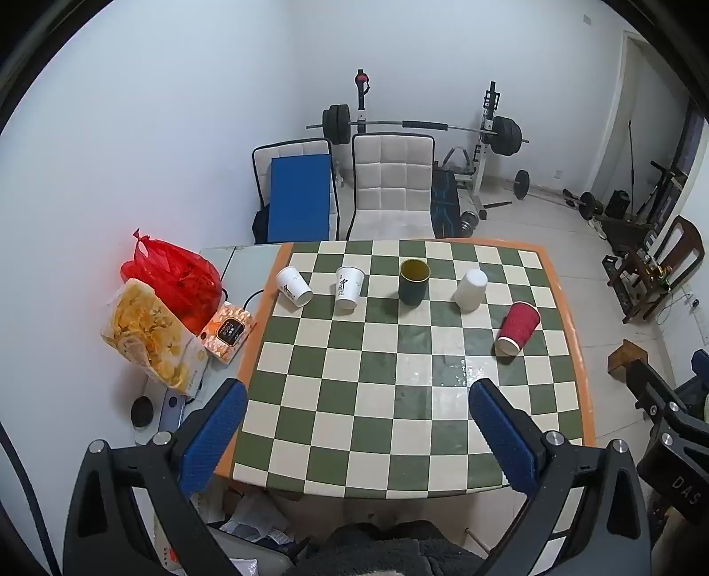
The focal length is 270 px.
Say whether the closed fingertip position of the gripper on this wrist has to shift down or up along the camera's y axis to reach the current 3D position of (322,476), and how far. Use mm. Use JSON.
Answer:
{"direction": "down", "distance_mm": 309}

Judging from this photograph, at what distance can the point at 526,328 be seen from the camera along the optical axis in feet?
1.759

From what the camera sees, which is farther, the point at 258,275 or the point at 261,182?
the point at 261,182

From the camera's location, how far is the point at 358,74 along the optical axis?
1416 mm

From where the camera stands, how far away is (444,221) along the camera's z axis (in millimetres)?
1743

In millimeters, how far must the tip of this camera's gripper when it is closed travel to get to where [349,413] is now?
444

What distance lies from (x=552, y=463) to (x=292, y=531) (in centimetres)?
128.7

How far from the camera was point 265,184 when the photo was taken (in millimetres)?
1267

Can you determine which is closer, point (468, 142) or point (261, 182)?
point (261, 182)

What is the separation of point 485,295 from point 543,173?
248.7 centimetres

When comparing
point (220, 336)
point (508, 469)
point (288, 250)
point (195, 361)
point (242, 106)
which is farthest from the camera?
point (242, 106)

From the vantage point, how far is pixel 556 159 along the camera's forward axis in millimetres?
1923

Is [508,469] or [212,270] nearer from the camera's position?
[508,469]

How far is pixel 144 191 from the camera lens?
54.1cm

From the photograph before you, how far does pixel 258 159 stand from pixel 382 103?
4.275ft

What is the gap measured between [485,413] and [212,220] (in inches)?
42.82

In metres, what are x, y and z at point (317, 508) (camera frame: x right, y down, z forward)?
(-0.172, 0.902, 0.918)

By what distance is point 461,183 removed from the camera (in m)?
2.288

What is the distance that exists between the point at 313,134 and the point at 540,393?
2.351 m

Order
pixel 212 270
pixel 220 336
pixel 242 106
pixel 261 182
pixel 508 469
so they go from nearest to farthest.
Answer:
1. pixel 508 469
2. pixel 220 336
3. pixel 212 270
4. pixel 242 106
5. pixel 261 182

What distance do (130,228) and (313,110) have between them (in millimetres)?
1947

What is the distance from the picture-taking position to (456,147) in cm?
203.3

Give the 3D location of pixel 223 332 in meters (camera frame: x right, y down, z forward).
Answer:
(-0.318, 0.076, 0.593)

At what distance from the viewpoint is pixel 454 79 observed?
1528 mm

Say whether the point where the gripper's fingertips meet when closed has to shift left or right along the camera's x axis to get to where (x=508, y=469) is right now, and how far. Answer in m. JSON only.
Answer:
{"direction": "right", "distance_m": 0.055}

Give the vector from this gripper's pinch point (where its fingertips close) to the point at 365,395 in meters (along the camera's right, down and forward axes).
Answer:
(0.019, 0.165, 0.418)

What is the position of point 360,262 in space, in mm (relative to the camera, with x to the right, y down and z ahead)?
(9, -107, 768)
